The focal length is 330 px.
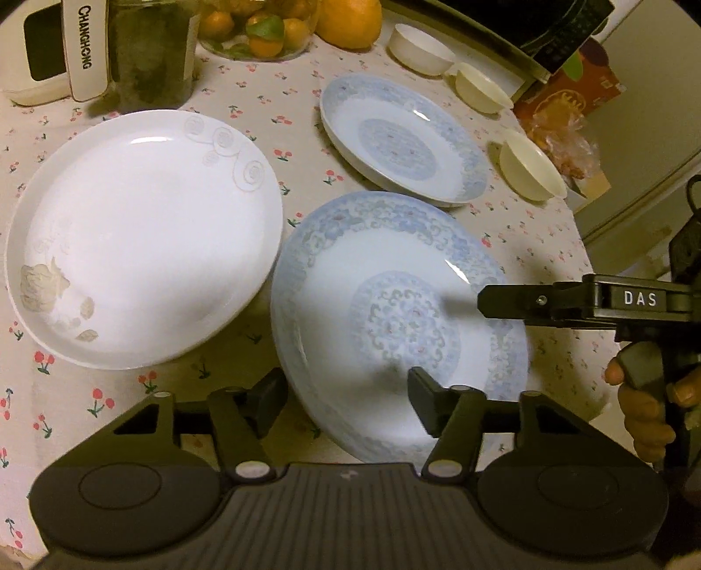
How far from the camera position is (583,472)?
0.05m

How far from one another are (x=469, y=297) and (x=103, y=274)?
24.3cm

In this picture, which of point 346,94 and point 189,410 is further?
point 346,94

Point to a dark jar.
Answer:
(148, 48)

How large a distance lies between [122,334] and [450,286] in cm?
21.2

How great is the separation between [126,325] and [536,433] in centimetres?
17.6

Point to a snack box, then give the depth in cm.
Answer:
(570,96), 57.6 cm

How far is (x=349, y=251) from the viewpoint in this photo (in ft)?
0.67

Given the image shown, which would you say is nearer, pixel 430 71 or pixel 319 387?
pixel 319 387

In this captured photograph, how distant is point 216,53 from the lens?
0.25 metres

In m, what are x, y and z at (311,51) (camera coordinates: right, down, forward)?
(-0.045, -0.299, 0.313)

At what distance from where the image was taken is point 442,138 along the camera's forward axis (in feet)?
1.03

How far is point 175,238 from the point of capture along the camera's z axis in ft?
0.55

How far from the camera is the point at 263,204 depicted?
0.583ft

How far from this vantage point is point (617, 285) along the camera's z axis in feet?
0.34

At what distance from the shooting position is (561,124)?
0.61 m

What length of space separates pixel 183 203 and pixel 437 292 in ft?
0.59

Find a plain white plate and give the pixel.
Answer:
[140, 233]

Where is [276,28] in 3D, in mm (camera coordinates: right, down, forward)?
(-73, -273, 242)

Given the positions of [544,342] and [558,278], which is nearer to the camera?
[544,342]
